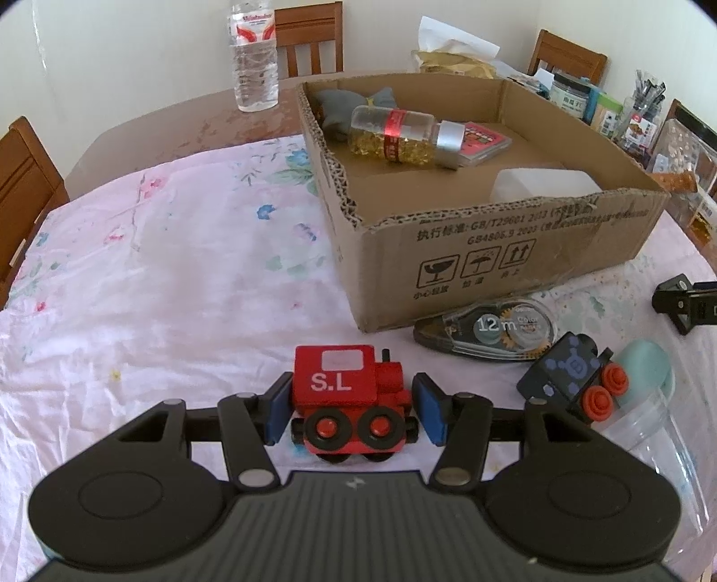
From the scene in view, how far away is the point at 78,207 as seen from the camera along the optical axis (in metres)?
0.272

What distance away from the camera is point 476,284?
17.0 centimetres

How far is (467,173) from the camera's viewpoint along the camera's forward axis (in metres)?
0.254

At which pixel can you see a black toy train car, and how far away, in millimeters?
(569, 372), 135 millimeters

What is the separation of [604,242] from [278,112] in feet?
1.330

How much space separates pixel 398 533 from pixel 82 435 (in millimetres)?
190

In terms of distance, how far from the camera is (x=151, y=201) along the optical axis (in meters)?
0.263

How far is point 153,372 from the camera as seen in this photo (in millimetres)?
161

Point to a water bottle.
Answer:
(253, 58)

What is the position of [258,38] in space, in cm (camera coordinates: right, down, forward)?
(-12.1, -33.4, 31.4)

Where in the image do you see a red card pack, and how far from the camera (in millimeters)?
(486,139), 284 millimeters

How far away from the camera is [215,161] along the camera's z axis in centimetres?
29.8

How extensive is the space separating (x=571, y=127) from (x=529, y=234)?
20.6 centimetres

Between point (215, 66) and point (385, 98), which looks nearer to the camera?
point (385, 98)

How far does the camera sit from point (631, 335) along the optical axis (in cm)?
17.6

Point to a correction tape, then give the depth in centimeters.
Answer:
(493, 334), 16.8 centimeters

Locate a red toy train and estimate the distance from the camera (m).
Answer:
[354, 399], 0.118 m

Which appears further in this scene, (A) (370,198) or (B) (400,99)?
(B) (400,99)

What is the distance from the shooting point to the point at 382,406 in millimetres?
119

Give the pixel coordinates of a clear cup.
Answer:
(645, 403)

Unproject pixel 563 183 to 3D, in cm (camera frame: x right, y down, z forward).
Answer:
(14.4, -8.0, 18.6)

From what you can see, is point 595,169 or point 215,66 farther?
point 215,66

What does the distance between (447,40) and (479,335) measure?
0.479 metres
